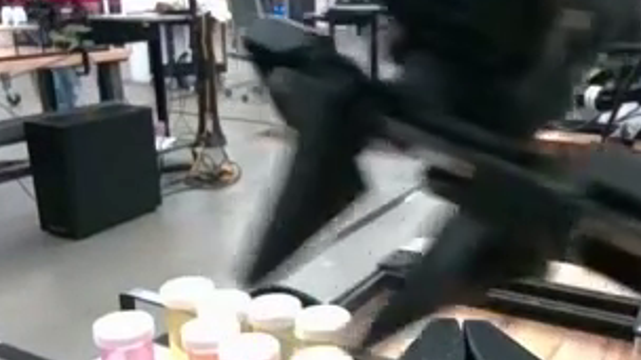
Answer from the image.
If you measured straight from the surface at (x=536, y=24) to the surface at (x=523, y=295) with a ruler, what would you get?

0.62 m.

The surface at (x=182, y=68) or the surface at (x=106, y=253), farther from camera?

The surface at (x=182, y=68).

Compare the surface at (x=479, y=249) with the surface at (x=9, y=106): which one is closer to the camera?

The surface at (x=479, y=249).

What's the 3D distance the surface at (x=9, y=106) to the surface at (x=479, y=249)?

4.05 m.

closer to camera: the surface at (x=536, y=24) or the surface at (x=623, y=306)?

The surface at (x=536, y=24).

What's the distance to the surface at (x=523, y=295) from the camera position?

0.78 m.

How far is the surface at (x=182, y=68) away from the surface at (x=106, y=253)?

2.09 m.

